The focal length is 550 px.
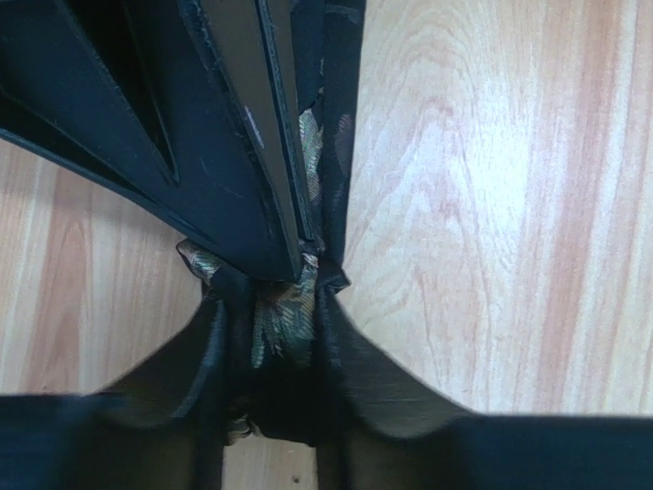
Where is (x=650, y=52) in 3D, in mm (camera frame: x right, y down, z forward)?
(88, -53, 156)

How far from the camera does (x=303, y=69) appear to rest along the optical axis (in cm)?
14.8

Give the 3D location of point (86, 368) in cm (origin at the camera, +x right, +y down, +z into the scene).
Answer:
(-7.0, 3.6, 15.5)

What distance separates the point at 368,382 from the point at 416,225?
0.248 ft

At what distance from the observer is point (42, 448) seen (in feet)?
0.113

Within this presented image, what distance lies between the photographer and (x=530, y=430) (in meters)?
0.035

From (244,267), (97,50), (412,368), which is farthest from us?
(412,368)

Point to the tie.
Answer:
(284,325)

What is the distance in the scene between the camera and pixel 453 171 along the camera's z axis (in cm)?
15.6

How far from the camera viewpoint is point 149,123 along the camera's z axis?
0.105 metres

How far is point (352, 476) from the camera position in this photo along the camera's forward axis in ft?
0.248

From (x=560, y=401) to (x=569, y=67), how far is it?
0.091 m

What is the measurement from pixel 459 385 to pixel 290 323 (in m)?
0.051

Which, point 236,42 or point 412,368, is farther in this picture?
point 412,368

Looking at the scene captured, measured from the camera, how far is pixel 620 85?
15.6cm

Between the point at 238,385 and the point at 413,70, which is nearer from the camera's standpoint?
the point at 238,385

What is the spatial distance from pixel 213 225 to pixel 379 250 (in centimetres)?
5.1

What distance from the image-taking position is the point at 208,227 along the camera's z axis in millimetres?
125
